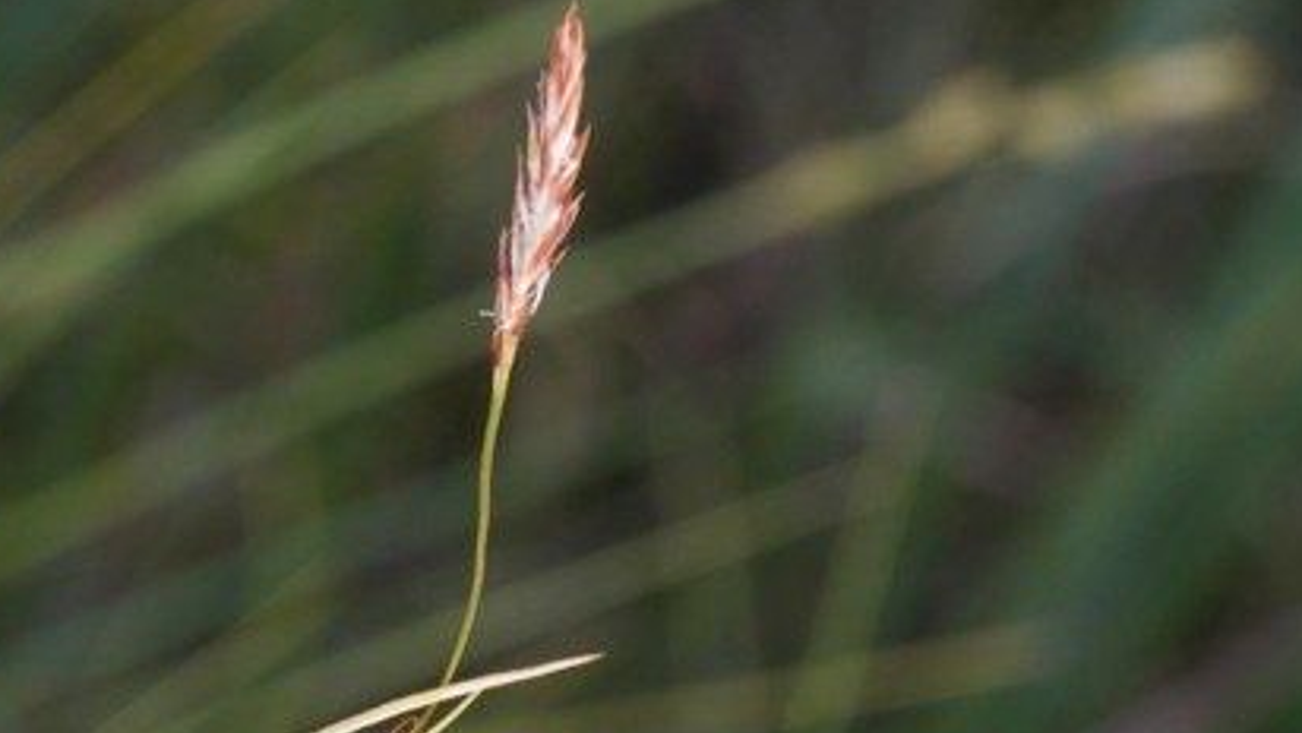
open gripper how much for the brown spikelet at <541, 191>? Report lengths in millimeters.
3 millimetres
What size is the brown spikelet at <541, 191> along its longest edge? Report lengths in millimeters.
14 millimetres
